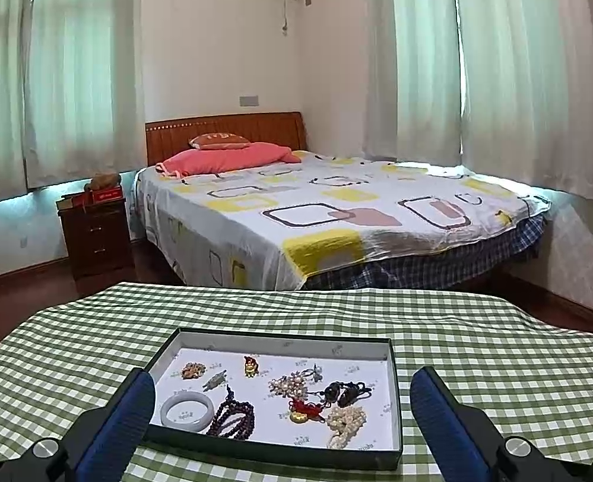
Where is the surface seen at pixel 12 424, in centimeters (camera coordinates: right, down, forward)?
(-40.0, 24.6, 34.9)

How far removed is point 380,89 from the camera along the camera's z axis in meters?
2.205

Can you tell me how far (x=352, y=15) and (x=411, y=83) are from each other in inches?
34.56

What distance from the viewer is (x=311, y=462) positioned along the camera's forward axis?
329 millimetres

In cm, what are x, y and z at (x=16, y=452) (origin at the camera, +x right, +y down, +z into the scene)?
(-35.8, 25.9, 30.3)

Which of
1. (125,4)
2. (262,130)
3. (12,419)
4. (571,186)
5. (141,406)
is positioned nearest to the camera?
(141,406)

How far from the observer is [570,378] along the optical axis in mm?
416

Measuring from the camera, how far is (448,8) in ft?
5.369

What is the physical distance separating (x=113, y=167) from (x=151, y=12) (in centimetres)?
128.5

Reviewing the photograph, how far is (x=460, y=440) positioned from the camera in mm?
76

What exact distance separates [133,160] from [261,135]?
1081 millimetres

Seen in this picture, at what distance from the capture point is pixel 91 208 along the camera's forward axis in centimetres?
207.1

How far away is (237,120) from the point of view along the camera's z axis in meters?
2.845

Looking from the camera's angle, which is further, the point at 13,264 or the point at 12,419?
the point at 13,264

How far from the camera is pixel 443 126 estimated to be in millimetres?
1871

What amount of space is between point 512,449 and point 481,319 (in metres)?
0.661

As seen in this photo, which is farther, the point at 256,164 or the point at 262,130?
the point at 262,130

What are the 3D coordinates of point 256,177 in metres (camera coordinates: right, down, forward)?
(-0.207, -0.335, 1.908)

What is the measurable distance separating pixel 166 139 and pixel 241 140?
1.910ft

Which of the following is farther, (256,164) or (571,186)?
(256,164)

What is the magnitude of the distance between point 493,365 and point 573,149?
1.395m

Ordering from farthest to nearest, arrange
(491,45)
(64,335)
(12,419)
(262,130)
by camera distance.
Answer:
(262,130) > (491,45) > (64,335) > (12,419)

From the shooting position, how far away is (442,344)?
53.7 cm
